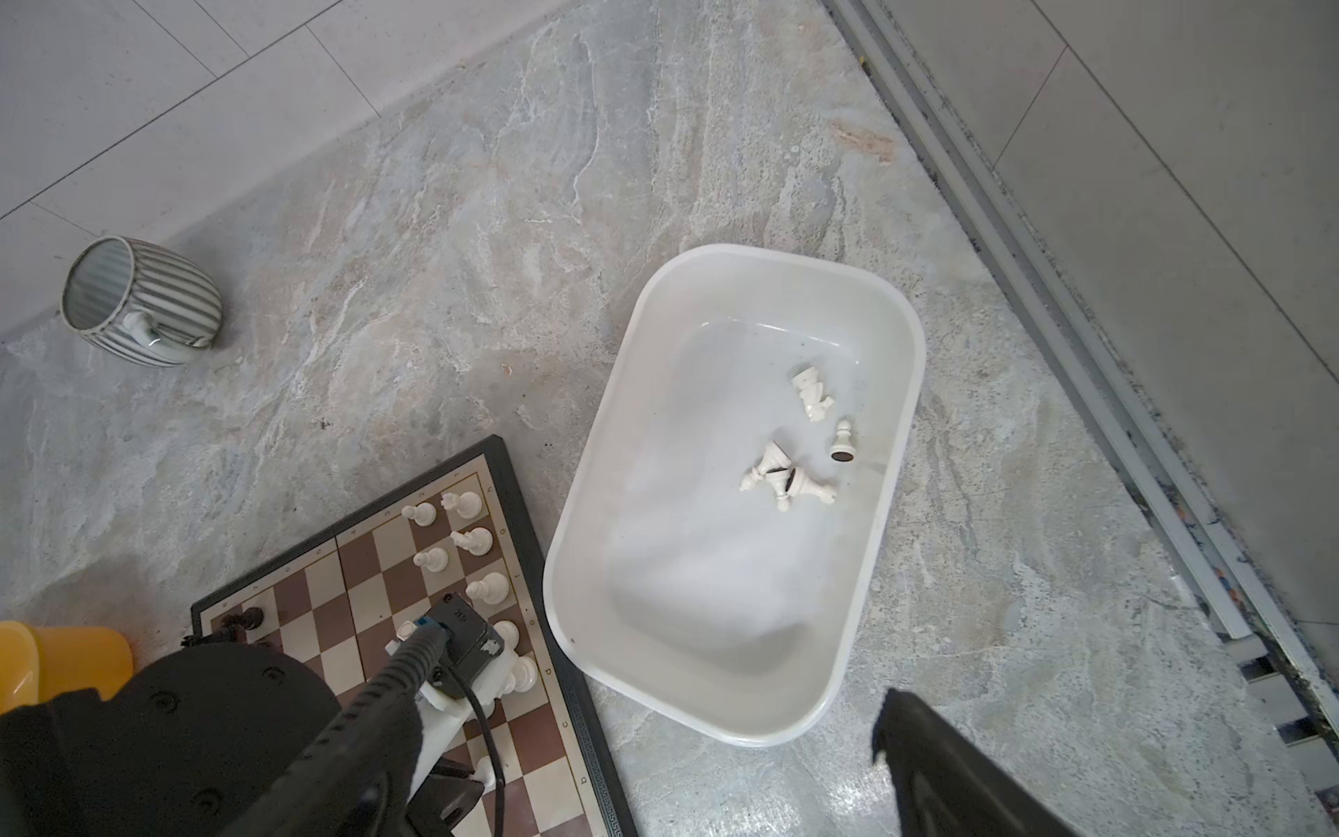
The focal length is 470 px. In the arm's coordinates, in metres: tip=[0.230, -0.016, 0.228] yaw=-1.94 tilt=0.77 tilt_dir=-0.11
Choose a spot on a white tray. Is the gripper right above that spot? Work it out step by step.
White tray: at (704, 594)
Where the gripper would land: (724, 630)
Gap right in the picture ≈ -0.013 m
Gap up in the picture ≈ 0.020 m
Picture right, in the arm's axes = (cos(yaw), sin(yaw)) = (cos(-1.94), sin(-1.94)) = (-0.361, -0.933)
Picture up, in the arm's axes = (-sin(yaw), cos(yaw)) = (0.933, -0.361)
Move = gap right × picture right + gap up × picture up = -0.013 × (-0.361, -0.933) + 0.020 × (0.933, -0.361) = (0.023, 0.005) m
Goal = tip + move = (0.230, -0.016) + (0.023, 0.005) = (0.253, -0.011) m
Distance to move = √(0.023² + 0.005²) = 0.024 m
Lined up (within 0.02 m)? 0.024 ≥ 0.02, so no
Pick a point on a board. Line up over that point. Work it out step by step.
Board: at (341, 588)
Where the gripper would land: (724, 630)
Gap right in the picture ≈ -0.282 m
Gap up in the picture ≈ 0.027 m
Picture right, in the arm's axes = (cos(yaw), sin(yaw)) = (cos(-1.94), sin(-1.94)) = (-0.361, -0.933)
Picture up, in the arm's axes = (-sin(yaw), cos(yaw)) = (0.933, -0.361)
Move = gap right × picture right + gap up × picture up = -0.282 × (-0.361, -0.933) + 0.027 × (0.933, -0.361) = (0.127, 0.253) m
Goal = tip + move = (0.230, -0.016) + (0.127, 0.253) = (0.357, 0.237) m
Distance to move = √(0.127² + 0.253²) = 0.283 m
Lined up before the move (within 0.02 m)? 0.283 ≥ 0.02, so no
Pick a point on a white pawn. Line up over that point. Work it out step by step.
White pawn: at (476, 542)
Where the gripper would land: (724, 630)
Gap right in the picture ≈ -0.165 m
Gap up in the picture ≈ 0.054 m
Picture right, in the arm's axes = (cos(yaw), sin(yaw)) = (cos(-1.94), sin(-1.94)) = (-0.361, -0.933)
Picture up, in the arm's axes = (-sin(yaw), cos(yaw)) = (0.933, -0.361)
Move = gap right × picture right + gap up × picture up = -0.165 × (-0.361, -0.933) + 0.054 × (0.933, -0.361) = (0.110, 0.134) m
Goal = tip + move = (0.230, -0.016) + (0.110, 0.134) = (0.340, 0.118) m
Distance to move = √(0.110² + 0.134²) = 0.173 m
Lined up before the move (within 0.02 m)? 0.173 ≥ 0.02, so no
